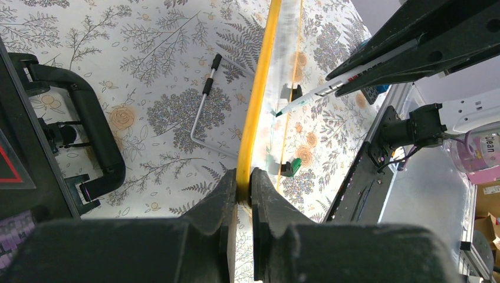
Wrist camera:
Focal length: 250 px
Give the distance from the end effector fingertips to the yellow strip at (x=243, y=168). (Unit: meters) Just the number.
0.029
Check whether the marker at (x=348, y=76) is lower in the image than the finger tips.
no
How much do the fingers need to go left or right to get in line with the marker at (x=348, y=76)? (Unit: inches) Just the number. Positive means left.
-3.3
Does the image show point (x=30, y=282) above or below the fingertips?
below
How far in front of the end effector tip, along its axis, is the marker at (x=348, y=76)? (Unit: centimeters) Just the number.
9.8
